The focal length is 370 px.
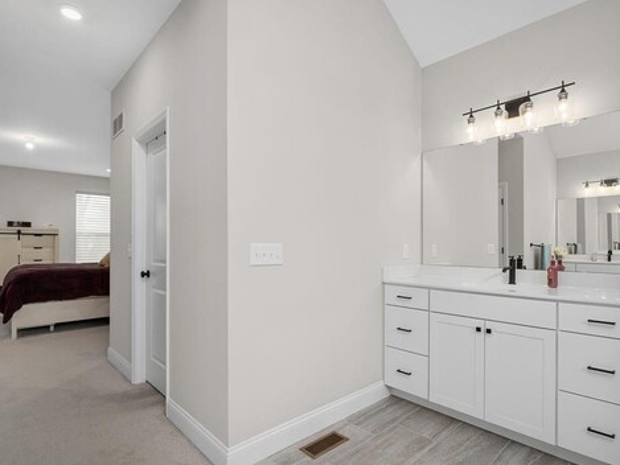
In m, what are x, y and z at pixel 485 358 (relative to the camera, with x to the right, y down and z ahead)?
(1.06, 0.76, 2.13)

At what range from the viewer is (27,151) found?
6.55 m

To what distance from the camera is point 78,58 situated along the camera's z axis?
3.32m

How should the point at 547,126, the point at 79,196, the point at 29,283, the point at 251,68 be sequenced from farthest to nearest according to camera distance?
the point at 79,196 > the point at 29,283 > the point at 547,126 > the point at 251,68

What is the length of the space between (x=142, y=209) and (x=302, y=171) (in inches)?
63.5

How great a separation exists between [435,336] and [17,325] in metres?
4.94

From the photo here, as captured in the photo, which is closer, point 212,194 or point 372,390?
point 212,194

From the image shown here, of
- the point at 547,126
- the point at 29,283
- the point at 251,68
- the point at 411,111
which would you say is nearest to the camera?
the point at 251,68

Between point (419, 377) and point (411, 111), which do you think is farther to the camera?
point (411, 111)

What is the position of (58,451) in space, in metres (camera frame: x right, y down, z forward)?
(-1.42, 1.25, 2.13)

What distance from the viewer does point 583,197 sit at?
7.73 ft

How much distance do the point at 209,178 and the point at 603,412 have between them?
7.66ft

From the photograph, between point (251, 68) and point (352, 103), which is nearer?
point (251, 68)

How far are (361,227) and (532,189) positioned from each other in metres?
1.24

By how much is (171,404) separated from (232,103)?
1947 millimetres

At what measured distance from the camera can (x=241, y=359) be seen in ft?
6.35

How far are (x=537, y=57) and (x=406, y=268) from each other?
5.75ft

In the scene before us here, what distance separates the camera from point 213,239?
2048 mm

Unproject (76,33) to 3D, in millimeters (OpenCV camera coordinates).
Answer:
(-1750, -1490, 2976)

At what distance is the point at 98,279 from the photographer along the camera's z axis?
522 centimetres

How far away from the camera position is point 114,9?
2.68 m

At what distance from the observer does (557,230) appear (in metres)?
2.42

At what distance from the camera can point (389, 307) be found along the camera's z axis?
2698 mm
